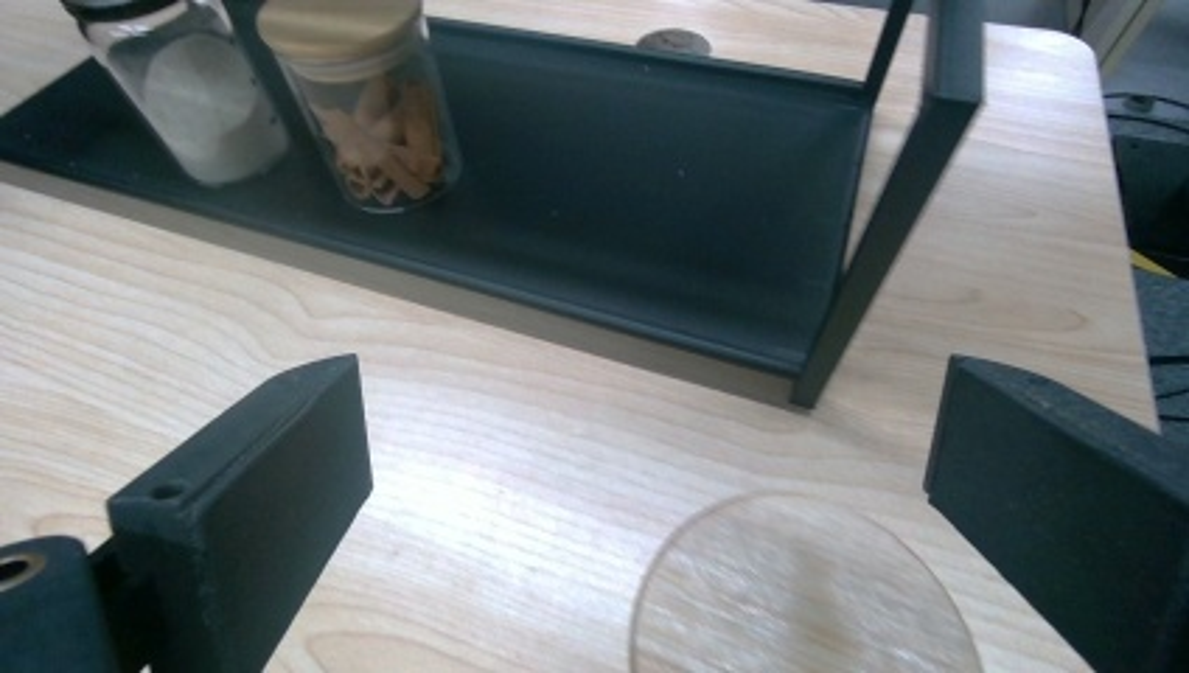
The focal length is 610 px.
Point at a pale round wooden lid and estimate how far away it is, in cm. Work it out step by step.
Pixel: (803, 590)
Edges: (643, 581), (938, 581)
Apparent size = 938 - 643 = 295 px
True size ≈ 5.9 cm
Distance = focal length * true size / apparent size = 610 * 5.9 / 295 = 12.2 cm
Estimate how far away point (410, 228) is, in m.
0.290
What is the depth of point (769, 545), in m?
0.127
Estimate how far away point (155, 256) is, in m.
0.305
